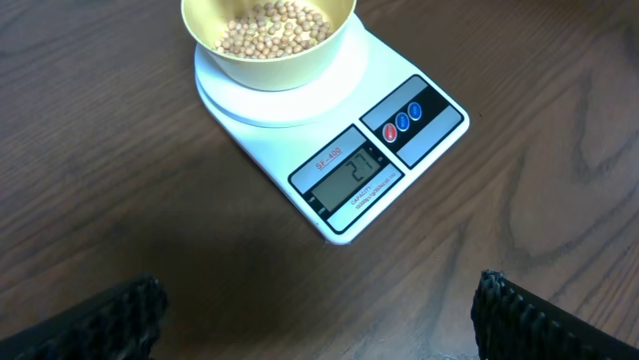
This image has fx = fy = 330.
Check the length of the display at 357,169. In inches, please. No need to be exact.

Approx. 2 inches

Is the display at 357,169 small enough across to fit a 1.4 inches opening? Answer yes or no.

Yes

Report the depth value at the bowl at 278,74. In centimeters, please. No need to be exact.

Approx. 21 centimeters

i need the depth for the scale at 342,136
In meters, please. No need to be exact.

Approx. 0.24 meters

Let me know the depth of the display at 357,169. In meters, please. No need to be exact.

Approx. 0.24 meters

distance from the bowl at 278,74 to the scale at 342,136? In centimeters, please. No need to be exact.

Approx. 7 centimeters

